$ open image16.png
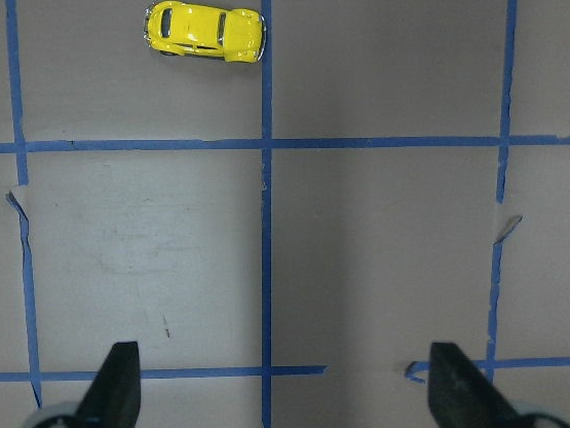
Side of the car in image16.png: left.
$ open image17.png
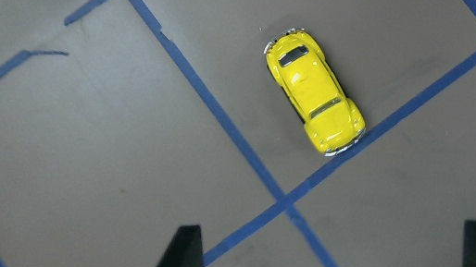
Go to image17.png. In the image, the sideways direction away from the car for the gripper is left.
